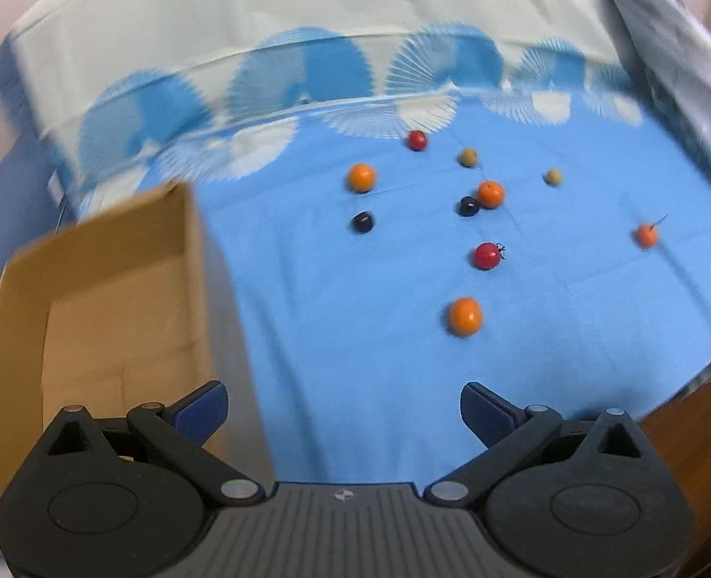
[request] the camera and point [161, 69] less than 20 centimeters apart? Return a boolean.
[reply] False
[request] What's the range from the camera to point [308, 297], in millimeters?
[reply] 388
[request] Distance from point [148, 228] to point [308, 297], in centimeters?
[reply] 19.8
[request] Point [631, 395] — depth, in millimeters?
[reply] 296
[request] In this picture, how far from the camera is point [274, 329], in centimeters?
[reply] 36.8
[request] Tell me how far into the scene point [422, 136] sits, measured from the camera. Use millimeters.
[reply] 505
